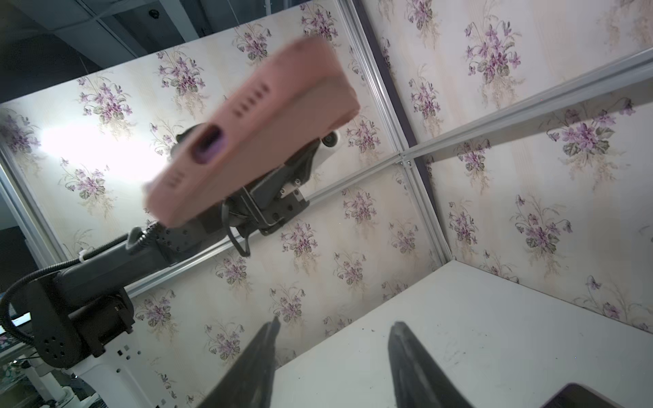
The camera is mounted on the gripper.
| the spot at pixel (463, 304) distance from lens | 58.7 cm |
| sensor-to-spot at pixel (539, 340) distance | 42.3 cm |
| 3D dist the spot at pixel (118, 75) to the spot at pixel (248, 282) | 66.7 cm |
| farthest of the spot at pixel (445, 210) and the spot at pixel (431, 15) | the spot at pixel (445, 210) |
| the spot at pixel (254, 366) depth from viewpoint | 7.4 cm |
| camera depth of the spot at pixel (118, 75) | 63.9 cm |
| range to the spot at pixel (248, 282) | 72.5 cm |
